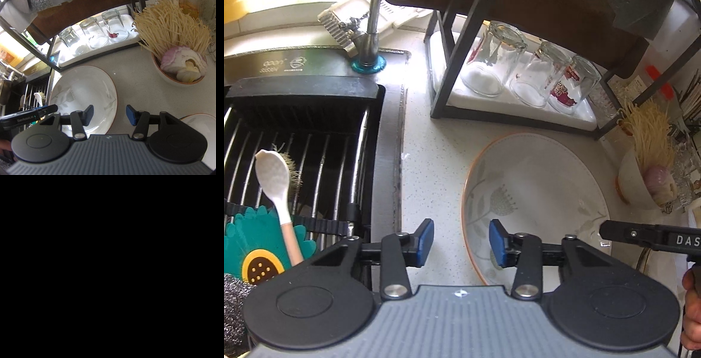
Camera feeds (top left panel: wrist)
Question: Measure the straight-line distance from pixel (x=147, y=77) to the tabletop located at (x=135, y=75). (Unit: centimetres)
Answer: Around 2.9 cm.

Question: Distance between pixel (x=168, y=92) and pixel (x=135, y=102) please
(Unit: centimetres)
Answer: Around 7.7 cm.

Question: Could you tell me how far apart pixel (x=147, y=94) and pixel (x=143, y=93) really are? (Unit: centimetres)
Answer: Around 1.0 cm.

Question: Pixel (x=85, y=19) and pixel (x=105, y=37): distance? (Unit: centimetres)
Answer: Around 8.4 cm.

